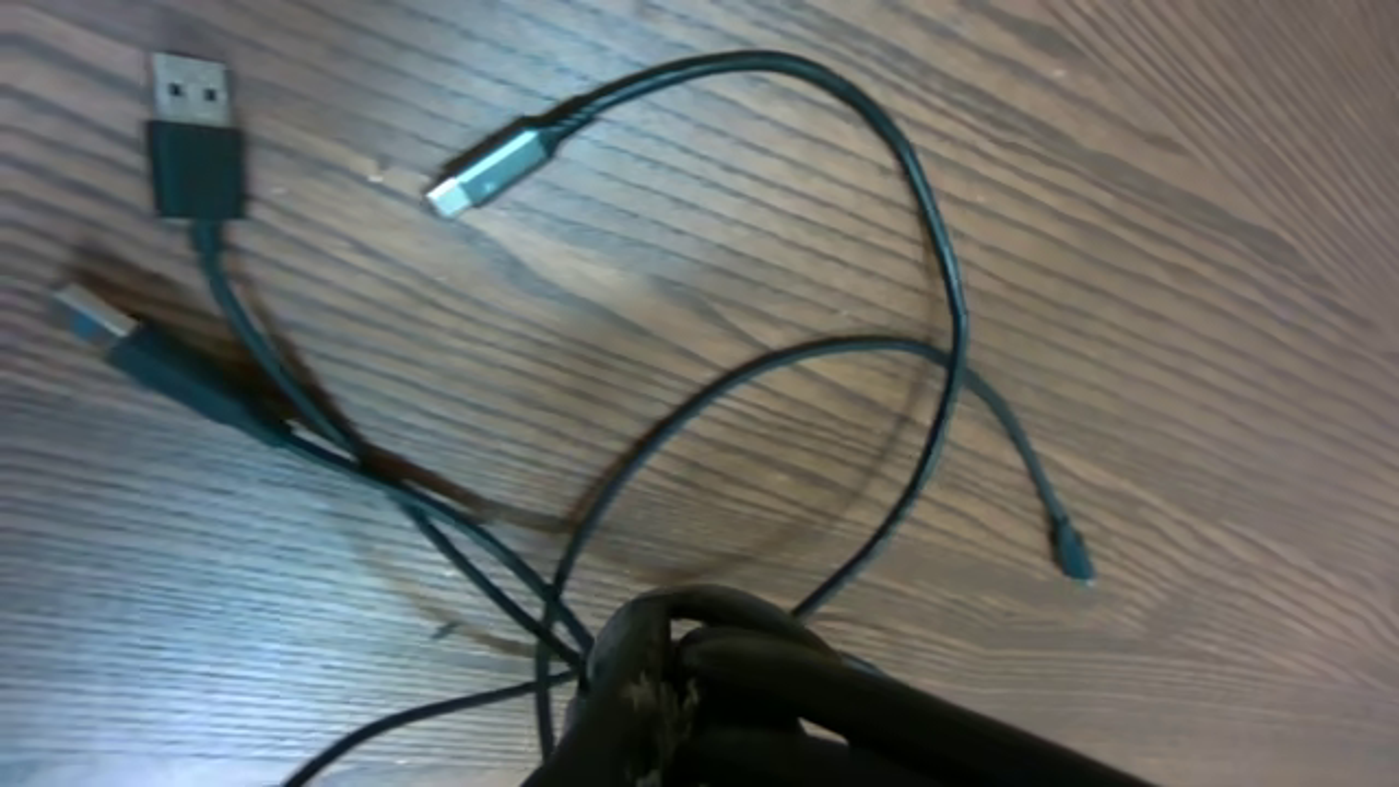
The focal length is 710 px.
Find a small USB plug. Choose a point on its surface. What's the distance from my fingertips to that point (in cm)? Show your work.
Where the fingertips would meet: pixel (694, 646), depth ≈ 9.5 cm
Small USB plug: pixel (191, 134), depth ≈ 13.8 cm
Forward = object depth − fingertip depth = 13.8 − 9.5 = 4.3 cm
Right of the fingertips ≈ -9.9 cm
Down from the fingertips ≈ -8.5 cm
Distance = √(forward² + right² + down²) = √(4.3² + (-9.9)² + (-8.5)²) = 13.7 cm
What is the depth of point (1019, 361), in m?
0.260
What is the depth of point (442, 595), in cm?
19.9
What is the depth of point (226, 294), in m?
0.152
